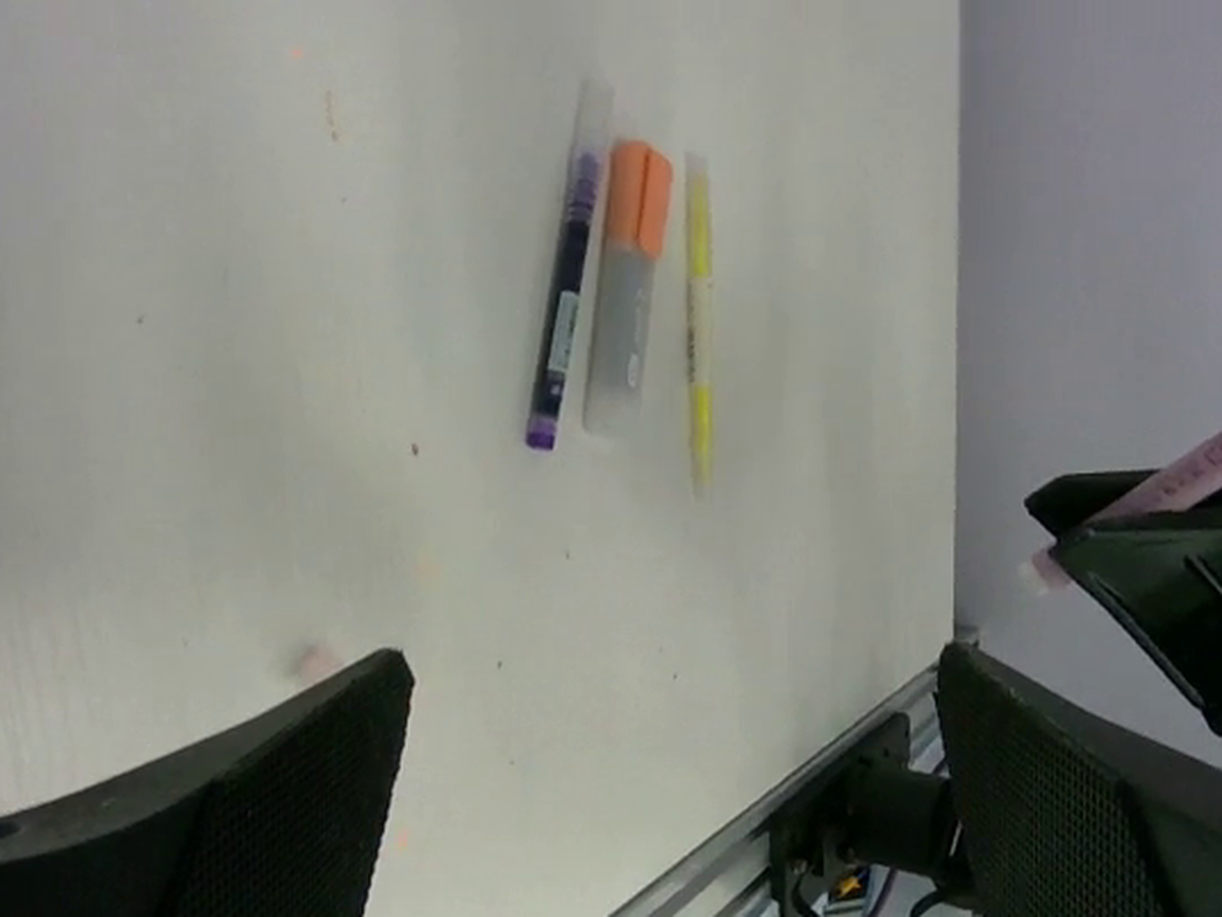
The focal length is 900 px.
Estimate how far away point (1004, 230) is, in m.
0.756
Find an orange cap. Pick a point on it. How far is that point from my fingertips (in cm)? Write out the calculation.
Where the fingertips would meet: at (665, 662), depth ≈ 14.9 cm
Orange cap: at (640, 199), depth ≈ 34.8 cm
Ahead = object depth - fingertip depth = 34.8 - 14.9 = 19.9 cm
Right of the fingertips ≈ -1.2 cm
Down from the fingertips ≈ -15.6 cm
Straight-line distance = √(ahead² + right² + down²) = √(19.9² + (-1.2)² + (-15.6)²) = 25.3 cm
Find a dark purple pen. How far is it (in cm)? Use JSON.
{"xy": [595, 119], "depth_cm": 34.1}
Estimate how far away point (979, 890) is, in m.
0.126
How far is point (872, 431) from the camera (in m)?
0.590
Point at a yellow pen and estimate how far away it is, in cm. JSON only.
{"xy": [699, 210], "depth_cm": 40.1}
